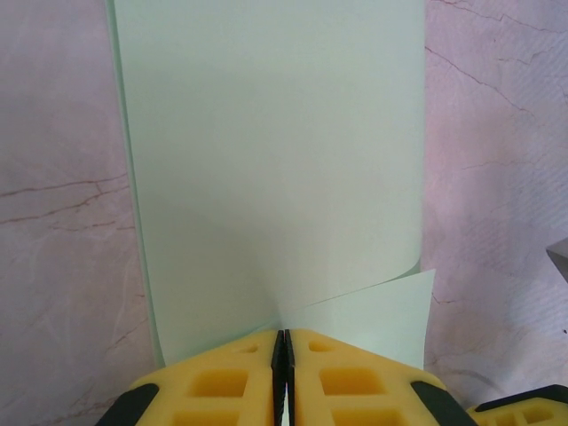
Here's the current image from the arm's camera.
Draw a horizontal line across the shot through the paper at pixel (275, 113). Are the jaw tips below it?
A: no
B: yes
B
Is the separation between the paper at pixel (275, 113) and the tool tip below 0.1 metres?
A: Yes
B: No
A
